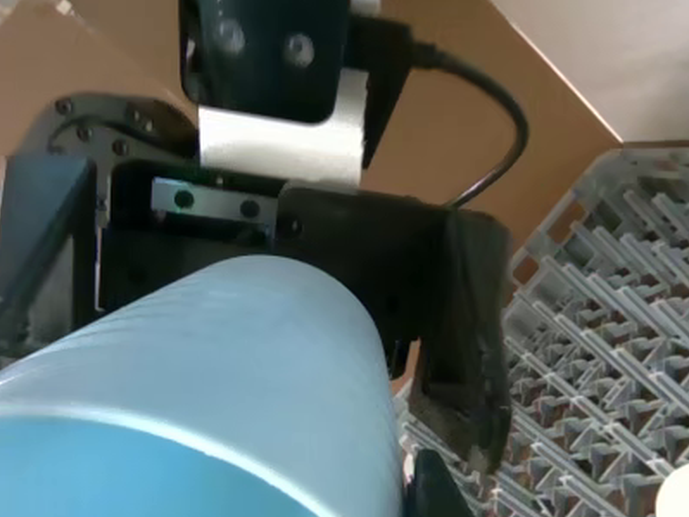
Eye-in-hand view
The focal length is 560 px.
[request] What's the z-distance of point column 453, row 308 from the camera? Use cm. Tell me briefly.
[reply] It's 14.8 cm away.
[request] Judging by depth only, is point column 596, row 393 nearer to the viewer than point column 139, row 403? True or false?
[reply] False.
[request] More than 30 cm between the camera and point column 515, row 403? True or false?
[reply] True.
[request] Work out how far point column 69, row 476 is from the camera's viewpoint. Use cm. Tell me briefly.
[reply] It's 11.1 cm away.
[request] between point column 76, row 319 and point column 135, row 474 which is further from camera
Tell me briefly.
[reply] The more distant is point column 76, row 319.
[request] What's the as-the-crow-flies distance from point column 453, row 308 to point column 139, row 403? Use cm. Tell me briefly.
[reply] Close to 9.6 cm.
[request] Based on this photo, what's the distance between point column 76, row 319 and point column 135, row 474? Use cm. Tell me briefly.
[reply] Best guess: 5.7 cm.
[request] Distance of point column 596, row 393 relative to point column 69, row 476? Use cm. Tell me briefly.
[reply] Best guess: 54.8 cm.
